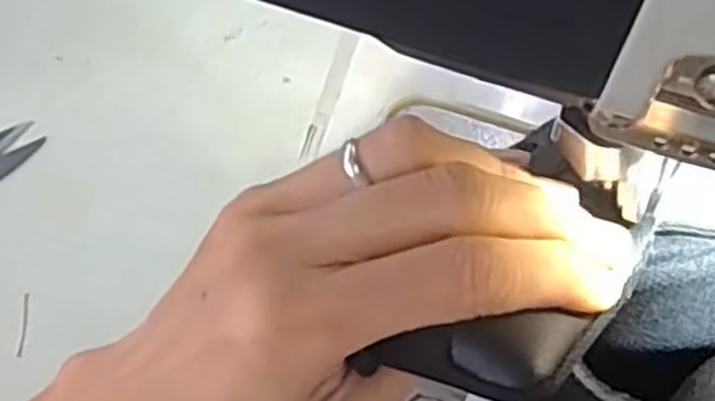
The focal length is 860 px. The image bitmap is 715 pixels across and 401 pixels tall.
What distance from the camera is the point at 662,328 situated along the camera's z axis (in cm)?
23.8

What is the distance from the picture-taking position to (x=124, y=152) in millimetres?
480

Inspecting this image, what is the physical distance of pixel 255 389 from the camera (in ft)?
0.645

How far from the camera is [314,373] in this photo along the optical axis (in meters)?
0.196

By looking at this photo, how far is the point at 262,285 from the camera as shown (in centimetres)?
19.2

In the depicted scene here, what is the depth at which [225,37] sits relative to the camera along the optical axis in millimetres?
511

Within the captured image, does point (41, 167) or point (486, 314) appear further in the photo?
point (41, 167)

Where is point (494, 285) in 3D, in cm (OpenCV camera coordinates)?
(3.1, 1.9, 19.1)

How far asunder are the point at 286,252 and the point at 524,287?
0.180 feet

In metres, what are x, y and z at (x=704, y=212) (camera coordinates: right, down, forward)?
(0.098, 0.003, 0.241)

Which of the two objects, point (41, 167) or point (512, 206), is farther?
point (41, 167)

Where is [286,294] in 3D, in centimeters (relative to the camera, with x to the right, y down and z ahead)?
(-1.6, 2.1, 18.9)

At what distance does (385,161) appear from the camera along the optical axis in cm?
20.8

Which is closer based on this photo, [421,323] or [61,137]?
[421,323]

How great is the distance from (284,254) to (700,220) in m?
0.121

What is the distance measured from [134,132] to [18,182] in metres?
0.068

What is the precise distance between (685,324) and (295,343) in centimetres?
11.7

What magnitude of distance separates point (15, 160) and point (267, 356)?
1.097ft

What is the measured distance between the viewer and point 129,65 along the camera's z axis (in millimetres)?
502

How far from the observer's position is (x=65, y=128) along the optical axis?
48.0 cm
